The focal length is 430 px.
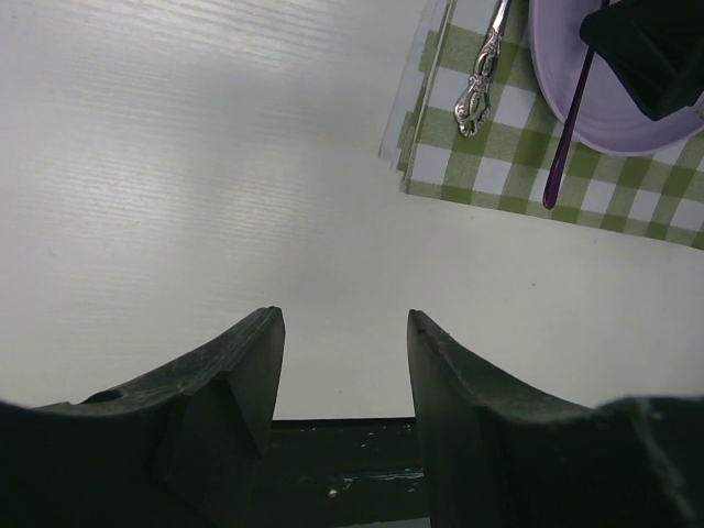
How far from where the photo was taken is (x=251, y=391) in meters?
0.11

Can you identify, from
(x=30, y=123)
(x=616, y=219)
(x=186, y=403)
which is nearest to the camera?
(x=186, y=403)

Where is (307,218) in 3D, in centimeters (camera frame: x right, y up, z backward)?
(-3.3, 3.3, -28.9)

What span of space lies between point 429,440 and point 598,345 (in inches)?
15.35

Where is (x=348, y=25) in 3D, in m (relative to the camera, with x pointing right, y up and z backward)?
(-0.005, 0.139, -0.246)

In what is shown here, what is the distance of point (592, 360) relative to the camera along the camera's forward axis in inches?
16.79

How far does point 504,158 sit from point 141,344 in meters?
0.29

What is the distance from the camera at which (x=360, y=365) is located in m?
0.35

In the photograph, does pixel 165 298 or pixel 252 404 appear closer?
pixel 252 404

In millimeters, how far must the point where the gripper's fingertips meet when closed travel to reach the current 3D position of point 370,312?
187

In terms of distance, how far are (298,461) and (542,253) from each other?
0.28 meters

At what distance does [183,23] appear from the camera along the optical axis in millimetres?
225

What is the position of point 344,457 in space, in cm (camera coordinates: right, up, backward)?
(-1.1, -17.4, -39.5)

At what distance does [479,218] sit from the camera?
0.32 metres

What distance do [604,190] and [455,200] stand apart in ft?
0.43

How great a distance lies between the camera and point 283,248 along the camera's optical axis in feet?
0.97

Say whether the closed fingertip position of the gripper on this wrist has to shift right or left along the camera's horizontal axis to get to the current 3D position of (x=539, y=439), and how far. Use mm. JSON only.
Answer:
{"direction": "right", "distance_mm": 24}

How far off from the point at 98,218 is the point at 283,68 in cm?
14.1

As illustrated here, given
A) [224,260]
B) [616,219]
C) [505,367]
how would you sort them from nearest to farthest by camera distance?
1. [224,260]
2. [616,219]
3. [505,367]

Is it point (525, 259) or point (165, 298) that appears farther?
point (525, 259)

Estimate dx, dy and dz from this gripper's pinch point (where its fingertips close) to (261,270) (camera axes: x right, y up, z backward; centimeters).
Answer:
(-6.1, 1.5, -14.8)

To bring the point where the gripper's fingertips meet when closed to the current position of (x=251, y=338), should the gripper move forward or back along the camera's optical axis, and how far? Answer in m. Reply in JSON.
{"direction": "back", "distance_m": 0.040}

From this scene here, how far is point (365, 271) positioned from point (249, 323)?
20.0cm

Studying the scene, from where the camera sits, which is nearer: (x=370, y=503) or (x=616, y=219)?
(x=616, y=219)

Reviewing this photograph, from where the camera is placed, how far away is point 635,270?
1.268 feet

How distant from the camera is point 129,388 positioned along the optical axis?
7.8cm

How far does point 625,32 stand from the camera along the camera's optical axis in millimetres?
225
